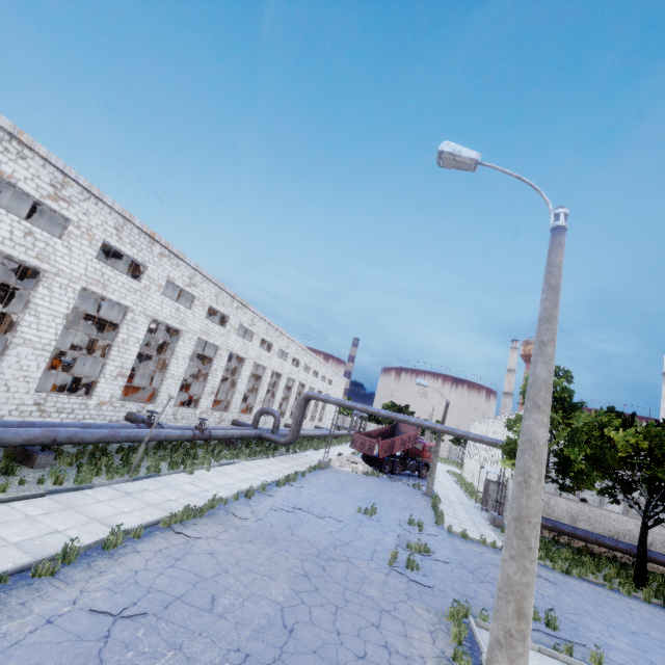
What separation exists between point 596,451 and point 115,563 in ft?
66.5

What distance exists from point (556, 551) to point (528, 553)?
18.2 m

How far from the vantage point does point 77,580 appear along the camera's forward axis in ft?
21.4

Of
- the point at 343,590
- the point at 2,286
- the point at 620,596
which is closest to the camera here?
the point at 343,590

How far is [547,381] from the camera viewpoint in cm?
530

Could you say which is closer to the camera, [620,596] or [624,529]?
[620,596]

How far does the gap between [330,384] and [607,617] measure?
50.1 meters

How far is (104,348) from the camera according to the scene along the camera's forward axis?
3638 cm

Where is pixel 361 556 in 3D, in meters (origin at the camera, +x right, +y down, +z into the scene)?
(0.97, 7.57, 11.23)

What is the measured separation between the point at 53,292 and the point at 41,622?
1373 cm

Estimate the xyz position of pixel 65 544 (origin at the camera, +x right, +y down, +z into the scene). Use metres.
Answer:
(-5.55, 4.42, 6.92)

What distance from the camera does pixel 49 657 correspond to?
4828 mm

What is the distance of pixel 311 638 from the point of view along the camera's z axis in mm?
6660

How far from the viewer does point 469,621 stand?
8812 millimetres

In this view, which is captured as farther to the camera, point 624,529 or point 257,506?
point 624,529

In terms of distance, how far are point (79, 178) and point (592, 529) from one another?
116 ft

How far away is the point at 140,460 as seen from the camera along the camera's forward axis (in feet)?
47.2

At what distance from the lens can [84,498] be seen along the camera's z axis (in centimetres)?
1006

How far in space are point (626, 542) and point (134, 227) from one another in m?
34.3

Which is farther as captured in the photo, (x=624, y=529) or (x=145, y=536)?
(x=624, y=529)

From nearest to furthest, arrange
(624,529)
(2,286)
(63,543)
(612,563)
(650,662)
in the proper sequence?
(63,543), (650,662), (612,563), (624,529), (2,286)

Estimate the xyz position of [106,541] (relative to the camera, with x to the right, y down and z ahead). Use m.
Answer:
(-5.36, 4.96, 7.88)

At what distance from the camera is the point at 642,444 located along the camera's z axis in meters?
16.2
